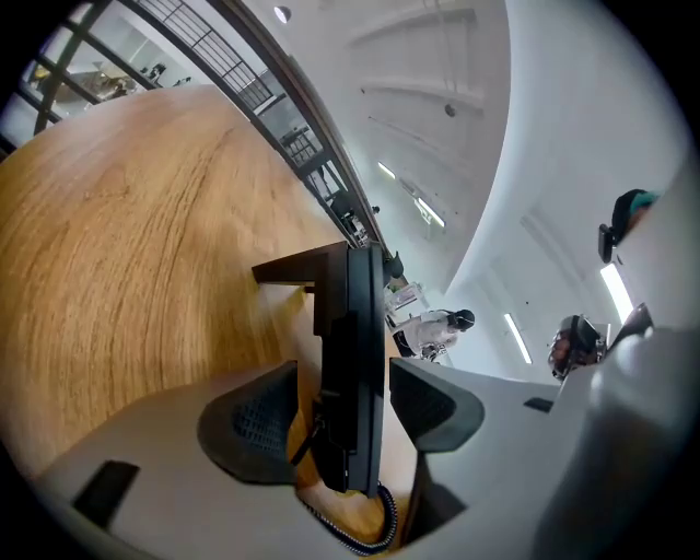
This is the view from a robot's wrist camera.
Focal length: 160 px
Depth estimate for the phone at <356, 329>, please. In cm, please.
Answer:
approx. 10 centimeters
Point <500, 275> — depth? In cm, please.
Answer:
approx. 305 centimeters
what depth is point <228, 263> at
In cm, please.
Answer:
approx. 12 centimeters
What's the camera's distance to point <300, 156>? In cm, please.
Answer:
approx. 371 centimeters
